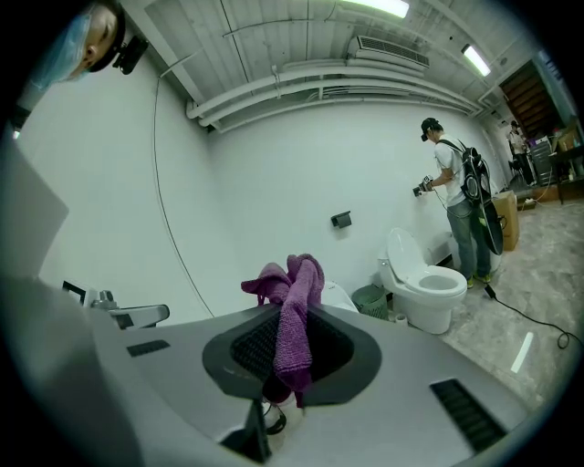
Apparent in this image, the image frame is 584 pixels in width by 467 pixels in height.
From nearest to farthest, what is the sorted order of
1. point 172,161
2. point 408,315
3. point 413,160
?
point 172,161 → point 408,315 → point 413,160

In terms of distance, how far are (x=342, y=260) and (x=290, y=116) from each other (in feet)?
5.90

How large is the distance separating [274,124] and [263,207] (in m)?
1.05

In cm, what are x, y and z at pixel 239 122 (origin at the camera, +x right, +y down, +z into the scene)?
(-65.5, -133.1, 132.9)

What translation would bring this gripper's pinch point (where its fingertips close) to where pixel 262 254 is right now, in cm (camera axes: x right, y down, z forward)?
(-31.5, 16.6, 126.1)

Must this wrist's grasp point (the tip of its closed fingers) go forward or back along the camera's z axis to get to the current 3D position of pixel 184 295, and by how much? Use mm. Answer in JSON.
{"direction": "forward", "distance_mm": 478}

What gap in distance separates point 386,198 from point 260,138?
158.7 centimetres

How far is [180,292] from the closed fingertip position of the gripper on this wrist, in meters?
0.79

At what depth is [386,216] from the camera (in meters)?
1.34

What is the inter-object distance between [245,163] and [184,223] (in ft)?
3.15

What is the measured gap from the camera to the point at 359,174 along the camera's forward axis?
4.450 ft

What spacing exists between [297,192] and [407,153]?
5.138 feet

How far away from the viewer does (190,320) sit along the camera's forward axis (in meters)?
0.55

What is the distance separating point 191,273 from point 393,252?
1475 millimetres

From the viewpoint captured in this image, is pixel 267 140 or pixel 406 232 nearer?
pixel 406 232

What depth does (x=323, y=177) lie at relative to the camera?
4.477 feet

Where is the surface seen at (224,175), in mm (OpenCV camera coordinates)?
(-790, -653, 1391)

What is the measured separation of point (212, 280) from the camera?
2.854ft

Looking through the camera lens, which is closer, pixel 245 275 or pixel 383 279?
pixel 383 279

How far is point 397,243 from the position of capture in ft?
3.31

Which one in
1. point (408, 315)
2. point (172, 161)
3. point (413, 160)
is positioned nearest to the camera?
point (172, 161)

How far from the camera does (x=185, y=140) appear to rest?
93.4 centimetres

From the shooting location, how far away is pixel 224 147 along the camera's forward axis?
1400mm

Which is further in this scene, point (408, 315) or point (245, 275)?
point (245, 275)

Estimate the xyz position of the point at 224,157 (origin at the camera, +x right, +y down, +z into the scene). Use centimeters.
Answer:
(-81.0, -89.2, 139.6)

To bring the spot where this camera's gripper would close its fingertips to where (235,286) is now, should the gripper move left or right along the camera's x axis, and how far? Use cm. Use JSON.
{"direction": "left", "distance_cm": 52.0}

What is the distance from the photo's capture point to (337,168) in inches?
53.68
